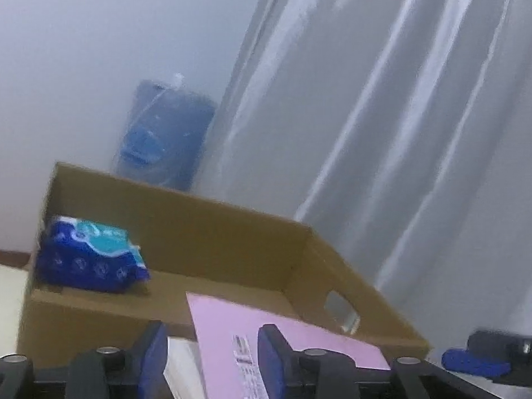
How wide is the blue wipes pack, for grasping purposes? Around 7.6 cm across.
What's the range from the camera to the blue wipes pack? About 42.4 cm.
